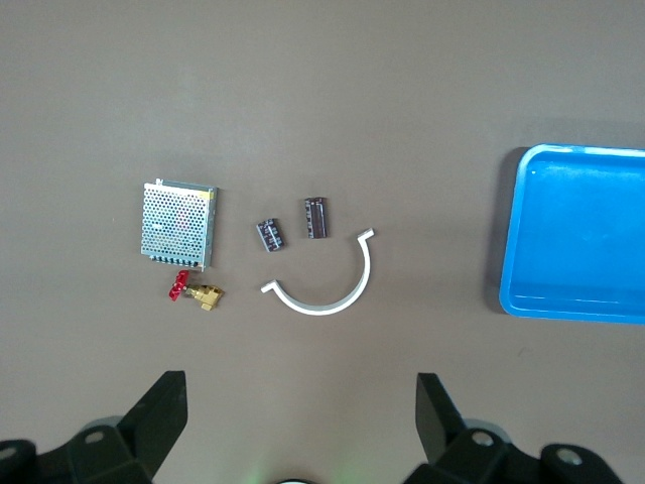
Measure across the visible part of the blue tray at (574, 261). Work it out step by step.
True span: about 26.2 cm
Edges: (571, 318), (582, 146)
Apparent span = sqrt((582 - 571)^2 + (318 - 146)^2) = 172 px
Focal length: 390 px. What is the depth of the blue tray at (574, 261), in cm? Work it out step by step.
Depth = focal length * true span / apparent span = 390 * 26.2 / 172 = 59.4 cm
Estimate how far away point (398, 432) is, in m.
0.68
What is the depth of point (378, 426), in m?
0.68
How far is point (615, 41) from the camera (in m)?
0.56
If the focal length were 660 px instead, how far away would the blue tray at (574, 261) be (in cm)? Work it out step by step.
Depth = focal length * true span / apparent span = 660 * 26.2 / 172 = 100.5 cm
